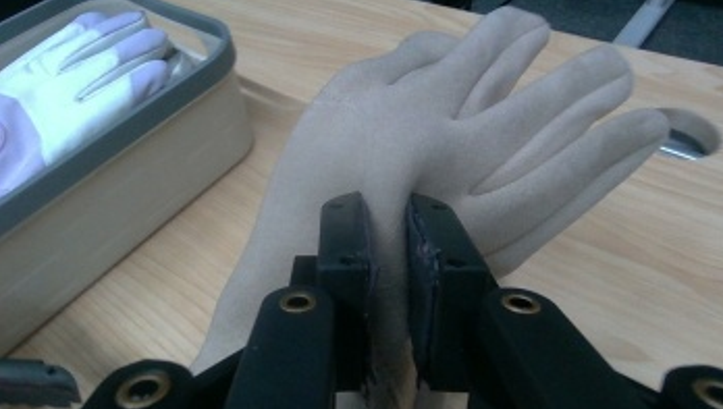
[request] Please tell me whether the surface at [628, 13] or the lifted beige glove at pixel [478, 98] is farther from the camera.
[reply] The surface at [628, 13]
